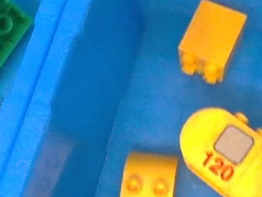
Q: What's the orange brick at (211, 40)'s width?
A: Roughly 3.2 centimeters.
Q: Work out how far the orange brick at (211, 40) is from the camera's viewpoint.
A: Roughly 27.1 centimeters.
